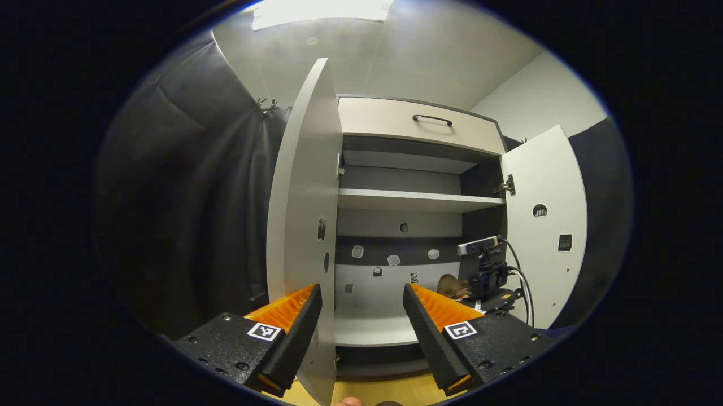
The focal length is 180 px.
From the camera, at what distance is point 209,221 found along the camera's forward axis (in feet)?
1.613

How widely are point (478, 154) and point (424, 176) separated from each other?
0.798 feet

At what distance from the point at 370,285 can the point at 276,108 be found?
98.6 centimetres

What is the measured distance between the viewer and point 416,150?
1.526 ft

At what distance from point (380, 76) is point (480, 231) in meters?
1.928

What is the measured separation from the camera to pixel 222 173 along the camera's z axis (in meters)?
0.543

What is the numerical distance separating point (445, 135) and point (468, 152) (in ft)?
0.289

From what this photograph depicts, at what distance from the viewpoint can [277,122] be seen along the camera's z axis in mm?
687

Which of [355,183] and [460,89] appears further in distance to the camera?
[460,89]

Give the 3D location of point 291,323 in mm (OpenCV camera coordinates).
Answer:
(-42, 80, 80)

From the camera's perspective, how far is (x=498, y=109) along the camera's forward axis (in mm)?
1343

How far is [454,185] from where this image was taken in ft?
2.079

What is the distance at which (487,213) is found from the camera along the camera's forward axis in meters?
0.470

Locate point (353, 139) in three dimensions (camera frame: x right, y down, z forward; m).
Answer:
(-0.021, -0.193, 0.431)

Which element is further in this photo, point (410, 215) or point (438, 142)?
point (410, 215)

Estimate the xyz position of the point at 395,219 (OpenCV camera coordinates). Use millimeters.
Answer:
(116, 50, 618)

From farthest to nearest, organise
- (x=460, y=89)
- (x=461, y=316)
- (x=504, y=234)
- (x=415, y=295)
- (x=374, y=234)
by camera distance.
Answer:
1. (x=460, y=89)
2. (x=374, y=234)
3. (x=504, y=234)
4. (x=415, y=295)
5. (x=461, y=316)

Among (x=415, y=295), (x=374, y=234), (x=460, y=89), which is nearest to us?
(x=415, y=295)

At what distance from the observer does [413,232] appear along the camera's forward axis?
61.1 centimetres

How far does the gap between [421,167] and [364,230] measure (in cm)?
32.6

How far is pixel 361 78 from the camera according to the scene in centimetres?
147.4

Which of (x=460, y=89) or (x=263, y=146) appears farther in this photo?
(x=460, y=89)

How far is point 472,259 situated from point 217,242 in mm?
927
